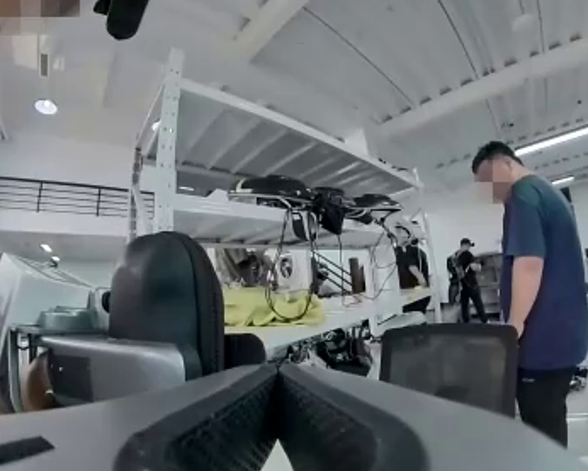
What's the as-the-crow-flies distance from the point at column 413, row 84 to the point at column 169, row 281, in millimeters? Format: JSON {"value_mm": 3222}
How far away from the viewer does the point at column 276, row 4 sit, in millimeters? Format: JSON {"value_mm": 1392}
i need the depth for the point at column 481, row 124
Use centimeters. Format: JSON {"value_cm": 317.7}
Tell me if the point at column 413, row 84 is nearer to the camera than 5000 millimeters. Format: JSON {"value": true}
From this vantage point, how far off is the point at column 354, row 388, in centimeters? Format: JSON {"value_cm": 8.1}
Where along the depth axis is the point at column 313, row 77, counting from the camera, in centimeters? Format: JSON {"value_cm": 232.4}
